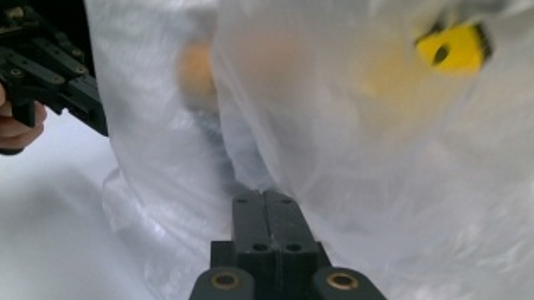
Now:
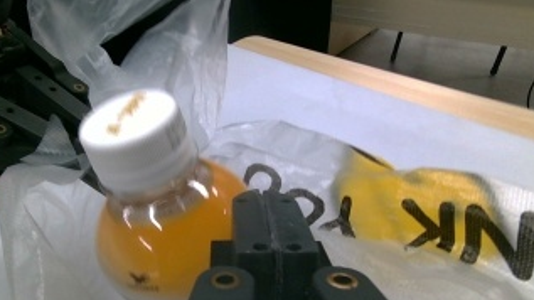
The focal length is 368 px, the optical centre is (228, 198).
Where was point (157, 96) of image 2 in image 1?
out of view
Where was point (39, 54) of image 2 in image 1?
moved
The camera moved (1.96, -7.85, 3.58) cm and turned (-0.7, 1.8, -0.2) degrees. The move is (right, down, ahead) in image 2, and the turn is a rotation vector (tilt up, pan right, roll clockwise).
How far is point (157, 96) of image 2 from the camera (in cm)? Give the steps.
Match in image 1: out of view, so can't triangulate
Depth by eye ≈ 9.0 cm
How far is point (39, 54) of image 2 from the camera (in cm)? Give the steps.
Match in image 1: it moved, so can't triangulate
Depth by eye ≈ 18.0 cm
